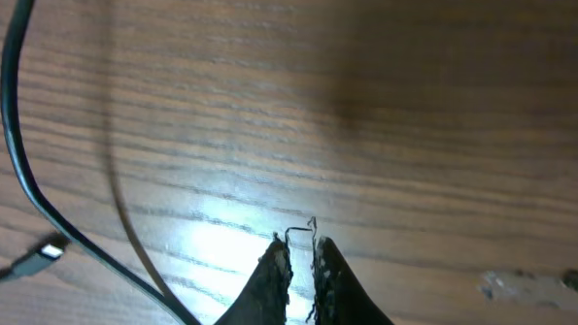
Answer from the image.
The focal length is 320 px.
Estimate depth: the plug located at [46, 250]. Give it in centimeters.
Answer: 16.6
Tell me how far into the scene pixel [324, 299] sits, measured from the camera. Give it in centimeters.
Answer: 7.4
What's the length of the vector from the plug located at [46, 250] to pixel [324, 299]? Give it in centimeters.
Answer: 16.4
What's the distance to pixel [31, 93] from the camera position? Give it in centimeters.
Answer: 15.0
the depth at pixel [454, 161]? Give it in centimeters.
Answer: 13.9
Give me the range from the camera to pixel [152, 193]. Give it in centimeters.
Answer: 15.6
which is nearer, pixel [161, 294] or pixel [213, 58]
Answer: pixel [213, 58]
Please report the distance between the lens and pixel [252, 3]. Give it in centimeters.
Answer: 13.3
